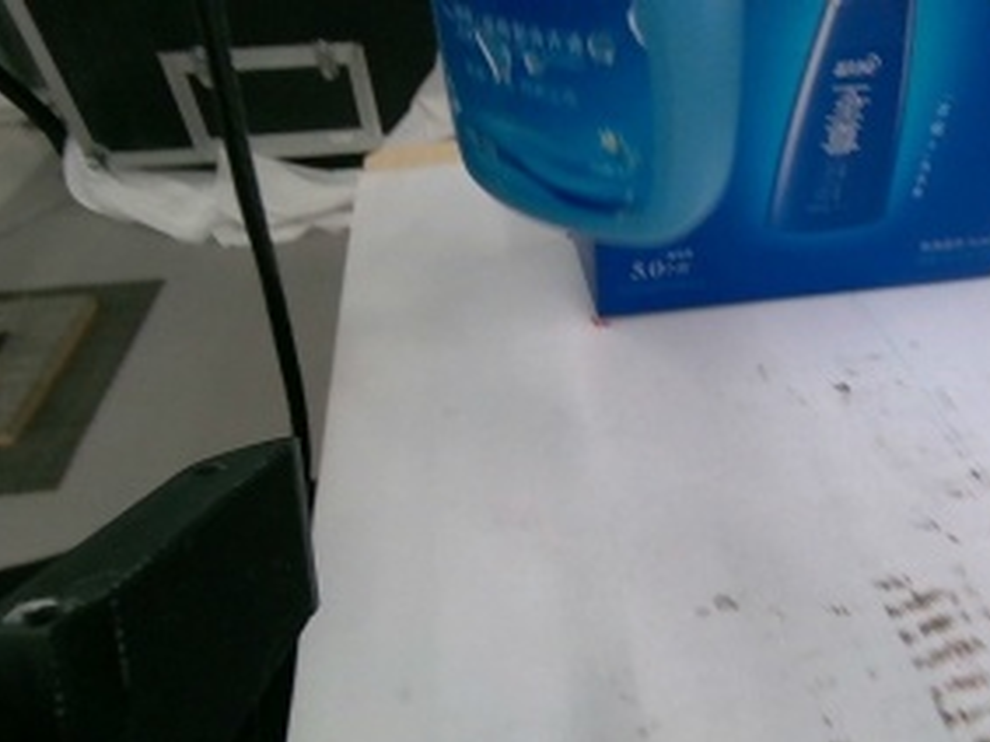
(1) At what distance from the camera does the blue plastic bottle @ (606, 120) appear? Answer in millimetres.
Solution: Around 177 millimetres.
